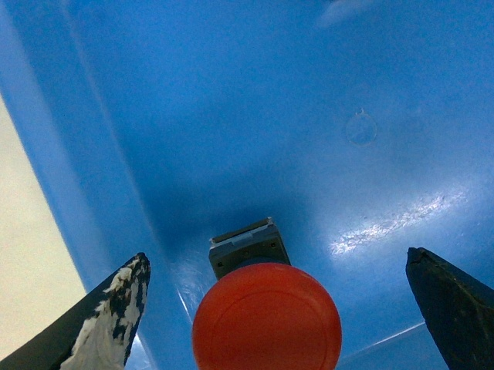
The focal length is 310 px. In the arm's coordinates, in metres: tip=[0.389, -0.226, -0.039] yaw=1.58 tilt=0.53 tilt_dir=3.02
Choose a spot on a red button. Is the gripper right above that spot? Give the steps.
Red button: at (266, 316)
Where the gripper would land: (281, 263)
Gap right in the picture ≈ -0.007 m
Gap up in the picture ≈ -0.008 m
Picture right, in the arm's axes = (cos(yaw), sin(yaw)) = (cos(1.58), sin(1.58)) = (-0.009, 1.000)
Picture up, in the arm's axes = (-sin(yaw), cos(yaw)) = (-1.000, -0.009)
Move = gap right × picture right + gap up × picture up = -0.007 × (-0.009, 1.000) + (-0.008) × (-1.000, -0.009) = (0.008, -0.007) m
New position = tip + move = (0.389, -0.226) + (0.008, -0.007) = (0.397, -0.233) m
Length of the move = √(0.008² + (-0.007)²) = 0.011 m
Lined up (within 0.02 m)? 0.011 < 0.02, so yes
